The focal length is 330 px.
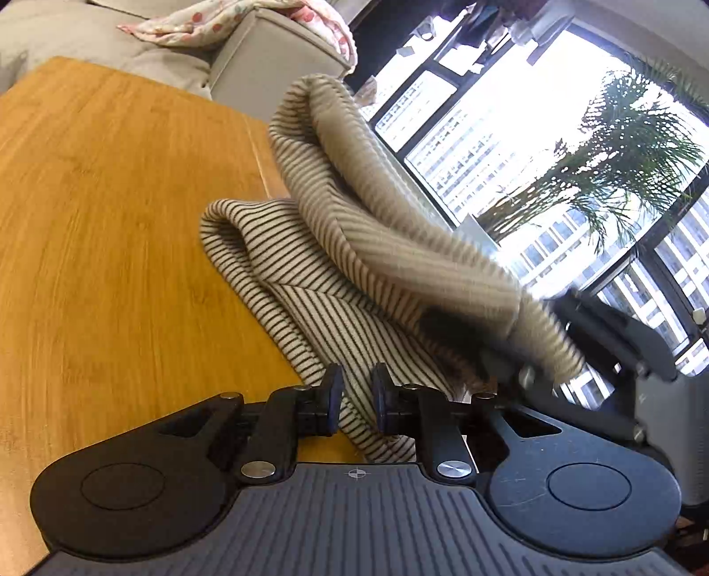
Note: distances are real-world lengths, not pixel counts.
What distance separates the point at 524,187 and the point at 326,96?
1886 mm

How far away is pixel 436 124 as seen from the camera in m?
2.603

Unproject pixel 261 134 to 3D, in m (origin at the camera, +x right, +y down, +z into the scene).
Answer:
(-0.105, -0.174, 0.338)

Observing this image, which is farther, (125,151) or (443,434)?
(125,151)

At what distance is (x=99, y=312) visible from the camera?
0.354 feet

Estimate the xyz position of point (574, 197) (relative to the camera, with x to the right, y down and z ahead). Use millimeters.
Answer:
(1233, -515, 1518)

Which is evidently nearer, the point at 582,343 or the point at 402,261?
the point at 402,261

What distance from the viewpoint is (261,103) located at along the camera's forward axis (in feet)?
1.892

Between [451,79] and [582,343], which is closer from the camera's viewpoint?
[582,343]

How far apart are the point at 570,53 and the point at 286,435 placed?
2694 mm

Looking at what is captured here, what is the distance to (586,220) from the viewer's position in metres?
1.594

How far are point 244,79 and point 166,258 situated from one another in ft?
1.787

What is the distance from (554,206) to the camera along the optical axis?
1593 mm

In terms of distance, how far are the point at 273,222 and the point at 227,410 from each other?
0.333ft

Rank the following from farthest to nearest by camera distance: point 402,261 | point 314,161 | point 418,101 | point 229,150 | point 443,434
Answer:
point 418,101, point 229,150, point 314,161, point 402,261, point 443,434

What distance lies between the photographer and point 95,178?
0.469 ft

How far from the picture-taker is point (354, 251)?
0.450 feet

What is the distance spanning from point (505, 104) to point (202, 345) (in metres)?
2.737

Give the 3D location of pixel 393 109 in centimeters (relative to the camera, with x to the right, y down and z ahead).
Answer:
(39.4, -180.4, 301.0)

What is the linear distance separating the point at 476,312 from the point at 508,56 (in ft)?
9.727

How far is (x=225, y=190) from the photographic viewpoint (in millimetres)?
224

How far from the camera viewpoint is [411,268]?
12.2 cm

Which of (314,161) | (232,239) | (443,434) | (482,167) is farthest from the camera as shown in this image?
(482,167)
